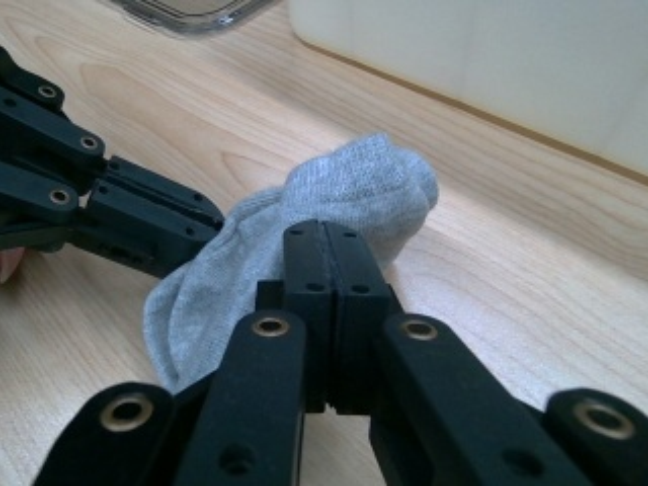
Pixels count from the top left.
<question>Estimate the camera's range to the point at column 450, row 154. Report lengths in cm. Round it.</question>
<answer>~18 centimetres.</answer>
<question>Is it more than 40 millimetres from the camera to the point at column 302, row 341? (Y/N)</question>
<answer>Y.</answer>
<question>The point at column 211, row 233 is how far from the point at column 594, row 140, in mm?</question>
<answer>~139 millimetres.</answer>
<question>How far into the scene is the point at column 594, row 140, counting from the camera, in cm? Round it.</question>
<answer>~17 centimetres.</answer>
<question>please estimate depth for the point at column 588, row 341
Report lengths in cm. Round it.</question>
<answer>~13 centimetres.</answer>
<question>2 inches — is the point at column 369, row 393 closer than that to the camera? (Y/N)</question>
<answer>N.</answer>
